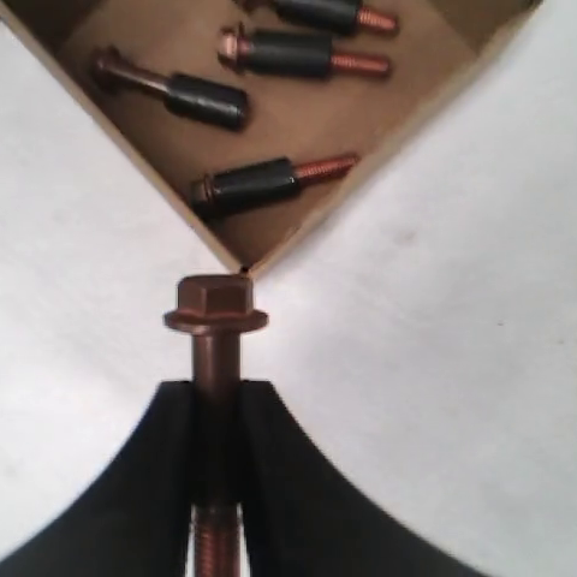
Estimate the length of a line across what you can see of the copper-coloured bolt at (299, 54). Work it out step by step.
True size ≈ 9.2 cm
Endpoints: (219, 44), (392, 67)
Size in pixels = √((392 − 219)² + (67 − 44)²) = 175 px
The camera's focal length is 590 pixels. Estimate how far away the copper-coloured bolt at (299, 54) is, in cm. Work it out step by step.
Depth = focal length × true size / size in pixels = 590 × 9.2 / 175 = 31.0 cm
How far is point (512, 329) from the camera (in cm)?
29.8
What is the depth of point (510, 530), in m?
0.288
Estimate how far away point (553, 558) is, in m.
0.284
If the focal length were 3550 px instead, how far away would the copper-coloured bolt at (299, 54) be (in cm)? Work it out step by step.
Depth = focal length × true size / size in pixels = 3550 × 9.2 / 175 = 186.6 cm
